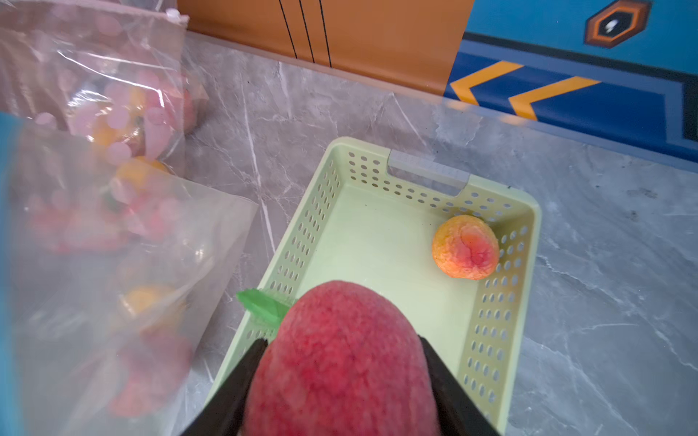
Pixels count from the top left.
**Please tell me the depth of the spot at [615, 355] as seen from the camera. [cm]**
around 24.3 centimetres

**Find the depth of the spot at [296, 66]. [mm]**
around 425 millimetres

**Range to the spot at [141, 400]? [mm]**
around 282 millimetres

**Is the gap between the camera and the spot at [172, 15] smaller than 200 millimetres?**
no

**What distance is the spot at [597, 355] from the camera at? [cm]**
around 24.4 centimetres

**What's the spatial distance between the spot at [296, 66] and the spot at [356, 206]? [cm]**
around 26.8 centimetres

